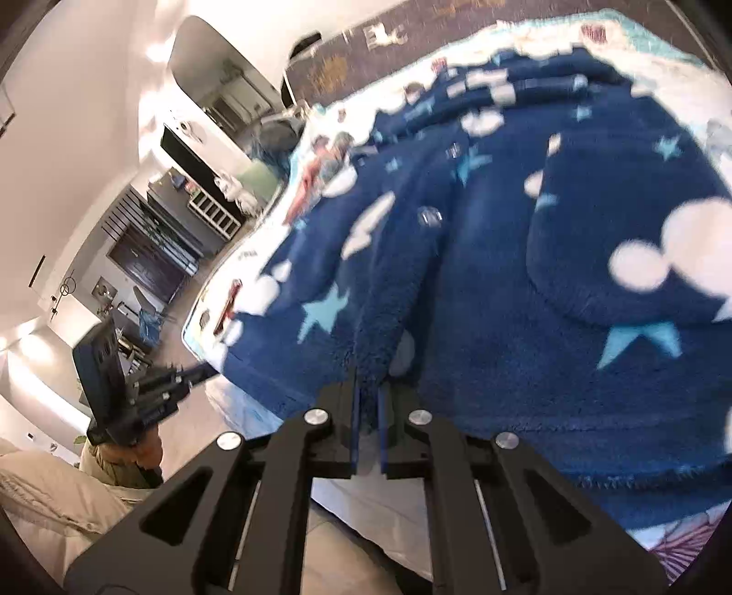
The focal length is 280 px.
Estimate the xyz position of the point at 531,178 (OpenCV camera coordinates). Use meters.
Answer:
(0.107, -0.073, 0.150)

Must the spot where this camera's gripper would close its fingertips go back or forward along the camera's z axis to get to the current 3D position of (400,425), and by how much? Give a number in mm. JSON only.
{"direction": "back", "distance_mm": 51}

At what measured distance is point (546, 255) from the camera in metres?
0.114

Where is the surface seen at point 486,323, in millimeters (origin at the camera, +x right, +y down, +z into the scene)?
(55, 15, 122)

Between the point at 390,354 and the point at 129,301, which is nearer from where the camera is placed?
the point at 390,354

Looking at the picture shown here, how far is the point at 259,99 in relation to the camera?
3.225m

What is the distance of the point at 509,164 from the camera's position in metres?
0.171

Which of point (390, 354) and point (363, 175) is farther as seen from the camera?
point (363, 175)

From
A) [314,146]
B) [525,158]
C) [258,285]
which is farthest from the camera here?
[314,146]

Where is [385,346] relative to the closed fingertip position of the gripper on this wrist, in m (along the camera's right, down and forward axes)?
(0.009, -0.009, 0.010)

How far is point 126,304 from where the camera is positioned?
3.541 meters

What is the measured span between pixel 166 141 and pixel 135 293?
8.240 ft

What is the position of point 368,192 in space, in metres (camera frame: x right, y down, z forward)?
(0.003, -0.102, 0.280)

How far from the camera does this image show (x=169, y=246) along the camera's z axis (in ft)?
14.286

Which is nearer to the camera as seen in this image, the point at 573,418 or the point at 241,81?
the point at 573,418

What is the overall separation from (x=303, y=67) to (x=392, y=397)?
5.845 feet

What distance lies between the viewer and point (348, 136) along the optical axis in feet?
2.617

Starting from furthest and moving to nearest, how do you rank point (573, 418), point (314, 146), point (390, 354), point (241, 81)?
point (241, 81), point (314, 146), point (390, 354), point (573, 418)

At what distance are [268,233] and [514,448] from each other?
3.387ft

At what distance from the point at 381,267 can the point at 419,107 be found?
303 mm

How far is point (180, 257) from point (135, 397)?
17.860 feet

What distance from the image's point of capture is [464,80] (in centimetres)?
30.1

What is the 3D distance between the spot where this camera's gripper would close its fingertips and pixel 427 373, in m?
0.029

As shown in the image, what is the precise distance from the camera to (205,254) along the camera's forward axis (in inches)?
171.04

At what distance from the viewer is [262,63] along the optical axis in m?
1.480

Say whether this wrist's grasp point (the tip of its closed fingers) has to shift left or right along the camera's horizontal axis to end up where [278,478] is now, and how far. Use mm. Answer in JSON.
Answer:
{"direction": "left", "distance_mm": 22}

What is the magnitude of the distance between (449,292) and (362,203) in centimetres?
16.0
